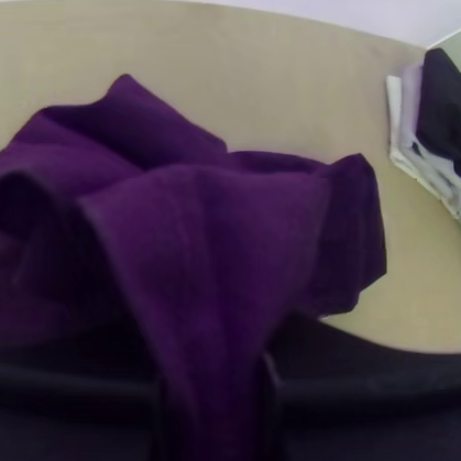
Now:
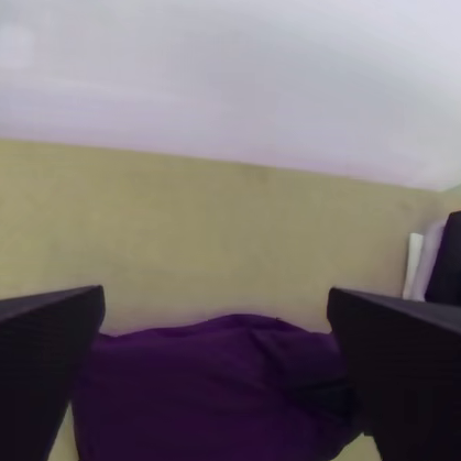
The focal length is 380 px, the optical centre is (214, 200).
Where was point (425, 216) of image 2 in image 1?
[398, 62]
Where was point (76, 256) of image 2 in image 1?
[6, 116]
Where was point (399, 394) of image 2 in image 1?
on the gripper
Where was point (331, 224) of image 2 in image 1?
[299, 63]
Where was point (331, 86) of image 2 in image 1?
out of view
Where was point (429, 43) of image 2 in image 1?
out of view
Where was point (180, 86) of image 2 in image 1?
out of view
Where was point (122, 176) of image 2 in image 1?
[52, 27]
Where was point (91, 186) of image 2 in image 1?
[18, 41]
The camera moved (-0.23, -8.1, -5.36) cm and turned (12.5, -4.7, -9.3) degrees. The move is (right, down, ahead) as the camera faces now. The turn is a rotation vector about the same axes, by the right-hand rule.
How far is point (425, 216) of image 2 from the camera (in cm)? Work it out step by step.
Match in image 1: (398, 62)
Lens distortion: too large to triangulate
Depth by eye ~ 62.0 cm
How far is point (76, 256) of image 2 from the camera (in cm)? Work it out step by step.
Match in image 1: (6, 116)
Lens distortion: too large to triangulate
Depth by eye ~ 33.0 cm
